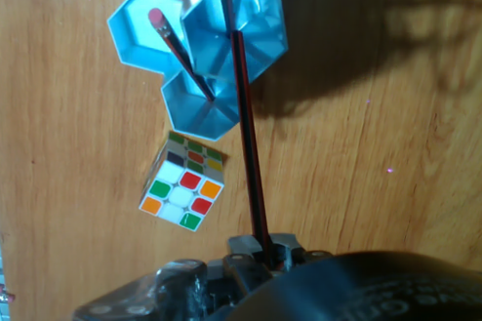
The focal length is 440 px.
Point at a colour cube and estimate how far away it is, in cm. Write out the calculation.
Location: (183, 185)
Edge pixels: (169, 220), (201, 145)
Apparent size = √((201 - 169)² + (220 - 145)²) = 82 px
Actual size ≈ 7.4 cm
Depth = focal length × actual size / apparent size = 440 × 7.4 / 82 = 39.7 cm
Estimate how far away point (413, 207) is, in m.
0.436
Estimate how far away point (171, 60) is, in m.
0.354
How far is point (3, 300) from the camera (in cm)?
50.3
